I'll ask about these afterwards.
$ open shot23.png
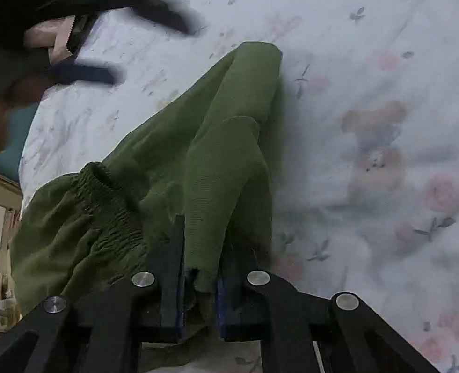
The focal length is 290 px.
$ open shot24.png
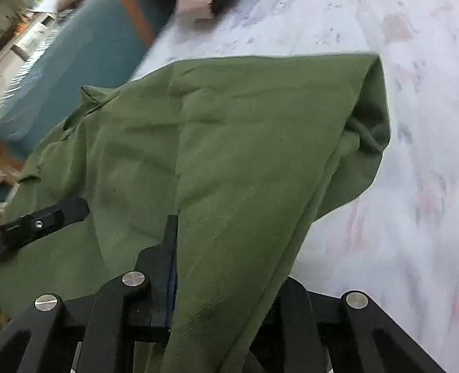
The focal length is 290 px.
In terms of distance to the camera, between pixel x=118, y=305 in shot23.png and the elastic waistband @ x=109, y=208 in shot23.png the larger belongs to the elastic waistband @ x=109, y=208 in shot23.png.
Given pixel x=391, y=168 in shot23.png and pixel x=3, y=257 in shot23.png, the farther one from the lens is pixel x=3, y=257 in shot23.png.
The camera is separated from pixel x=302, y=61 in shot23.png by 8 inches.
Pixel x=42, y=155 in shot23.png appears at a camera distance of 21 inches.
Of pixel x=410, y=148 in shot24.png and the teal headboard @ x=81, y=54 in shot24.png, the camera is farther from the teal headboard @ x=81, y=54 in shot24.png.
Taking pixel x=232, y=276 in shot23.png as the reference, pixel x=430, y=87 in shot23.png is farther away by 2 inches.
